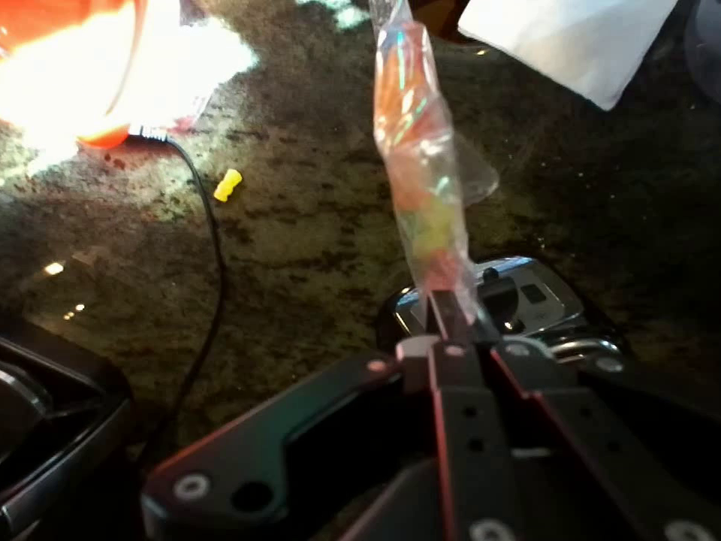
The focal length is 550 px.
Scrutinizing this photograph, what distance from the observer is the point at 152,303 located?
20.33 inches

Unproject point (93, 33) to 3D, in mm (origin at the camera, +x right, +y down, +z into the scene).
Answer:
(-185, -165, 380)

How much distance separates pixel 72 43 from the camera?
14.98 inches

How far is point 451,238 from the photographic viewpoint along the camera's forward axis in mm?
154

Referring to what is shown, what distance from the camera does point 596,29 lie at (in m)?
0.482

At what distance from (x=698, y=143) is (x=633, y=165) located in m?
0.062

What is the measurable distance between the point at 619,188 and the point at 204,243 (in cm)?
38.8

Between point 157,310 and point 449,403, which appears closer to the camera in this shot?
point 449,403

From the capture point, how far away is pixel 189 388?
0.537 meters

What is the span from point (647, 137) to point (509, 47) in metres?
0.153

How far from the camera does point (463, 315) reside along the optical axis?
151mm

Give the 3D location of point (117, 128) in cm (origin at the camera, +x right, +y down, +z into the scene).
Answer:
(-17.4, -10.2, 39.3)

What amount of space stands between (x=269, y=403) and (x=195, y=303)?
0.433 m

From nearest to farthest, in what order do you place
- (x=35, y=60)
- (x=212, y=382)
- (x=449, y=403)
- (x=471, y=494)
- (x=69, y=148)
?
(x=471, y=494) → (x=449, y=403) → (x=35, y=60) → (x=69, y=148) → (x=212, y=382)

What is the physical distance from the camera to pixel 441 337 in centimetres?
14.0

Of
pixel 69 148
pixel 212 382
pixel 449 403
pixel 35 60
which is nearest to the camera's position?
pixel 449 403

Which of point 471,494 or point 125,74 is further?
point 125,74

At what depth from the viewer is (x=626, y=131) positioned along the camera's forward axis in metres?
0.506

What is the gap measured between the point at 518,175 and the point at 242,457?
0.463 meters

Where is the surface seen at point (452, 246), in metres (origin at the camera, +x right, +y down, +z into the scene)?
(0.026, -0.007, 0.154)

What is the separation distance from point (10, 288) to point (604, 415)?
0.550m

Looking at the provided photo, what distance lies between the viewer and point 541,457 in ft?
0.317

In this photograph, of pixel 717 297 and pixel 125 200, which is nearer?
pixel 125 200
